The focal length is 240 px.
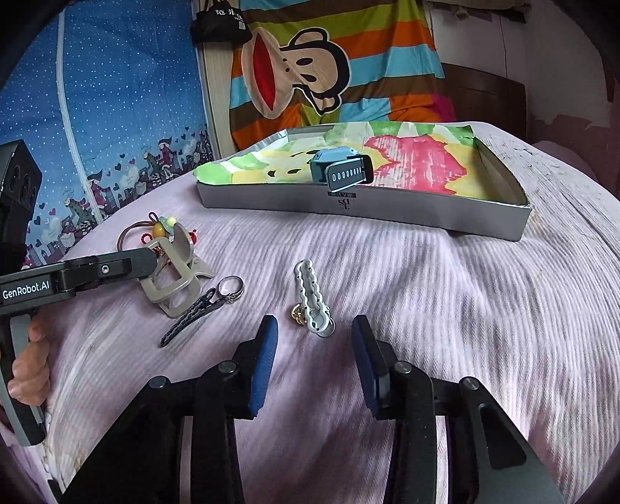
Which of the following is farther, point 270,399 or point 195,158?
point 195,158

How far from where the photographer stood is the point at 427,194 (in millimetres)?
155

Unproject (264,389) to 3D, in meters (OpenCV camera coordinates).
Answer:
(-0.018, 0.049, 0.080)

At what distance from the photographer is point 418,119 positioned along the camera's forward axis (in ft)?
3.186

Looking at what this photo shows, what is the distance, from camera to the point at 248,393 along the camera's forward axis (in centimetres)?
6.8

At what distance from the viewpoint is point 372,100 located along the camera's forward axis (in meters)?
1.054

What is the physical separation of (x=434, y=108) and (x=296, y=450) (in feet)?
4.834

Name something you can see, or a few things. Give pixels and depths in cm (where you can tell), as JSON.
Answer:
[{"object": "small white hair clip", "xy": [313, 299], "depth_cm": 14.3}, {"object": "black hairpin", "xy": [190, 316], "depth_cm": 14.3}, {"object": "gold earring", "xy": [297, 313], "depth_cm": 14.0}, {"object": "ring", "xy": [231, 289]}]

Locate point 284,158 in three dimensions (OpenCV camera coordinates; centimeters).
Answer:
(-4.3, -16.2, 35.0)

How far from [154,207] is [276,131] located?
3.682 ft

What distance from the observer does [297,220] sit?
0.204 meters

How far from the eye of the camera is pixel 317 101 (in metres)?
1.144

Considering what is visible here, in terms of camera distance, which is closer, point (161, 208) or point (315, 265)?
point (315, 265)

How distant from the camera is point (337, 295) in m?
0.140

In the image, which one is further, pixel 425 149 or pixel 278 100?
pixel 278 100

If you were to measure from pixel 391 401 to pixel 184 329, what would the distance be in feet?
0.434

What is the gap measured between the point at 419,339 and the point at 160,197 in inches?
13.07

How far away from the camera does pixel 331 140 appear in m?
0.371
